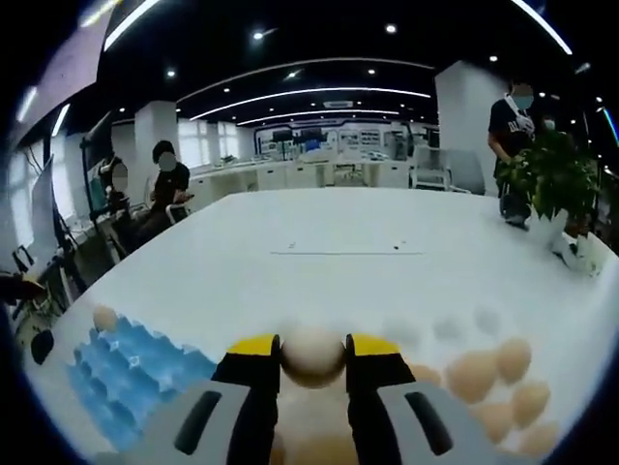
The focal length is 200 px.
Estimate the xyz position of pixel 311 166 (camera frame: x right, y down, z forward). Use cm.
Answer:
(-1.4, -93.8, 249.3)

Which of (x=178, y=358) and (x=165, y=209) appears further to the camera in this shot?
(x=165, y=209)

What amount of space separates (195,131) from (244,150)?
1.738m

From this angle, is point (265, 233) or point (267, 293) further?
point (265, 233)

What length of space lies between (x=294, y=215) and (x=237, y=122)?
6.480 meters

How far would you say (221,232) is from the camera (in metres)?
0.511

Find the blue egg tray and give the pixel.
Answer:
(126, 378)

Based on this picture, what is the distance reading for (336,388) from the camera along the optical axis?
0.387 feet

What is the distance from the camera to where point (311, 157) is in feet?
8.432

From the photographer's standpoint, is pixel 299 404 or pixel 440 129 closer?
pixel 299 404

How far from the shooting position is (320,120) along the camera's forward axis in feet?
17.478

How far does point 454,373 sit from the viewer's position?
108 mm

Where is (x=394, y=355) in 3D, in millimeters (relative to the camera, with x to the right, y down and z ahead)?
(36, 52, 76)

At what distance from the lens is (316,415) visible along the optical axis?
0.328ft

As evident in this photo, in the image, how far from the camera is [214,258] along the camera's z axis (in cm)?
38.6

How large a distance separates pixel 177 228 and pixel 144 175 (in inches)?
145.33

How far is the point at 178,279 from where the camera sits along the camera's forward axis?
0.316 meters

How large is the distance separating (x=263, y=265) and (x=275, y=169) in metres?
2.459
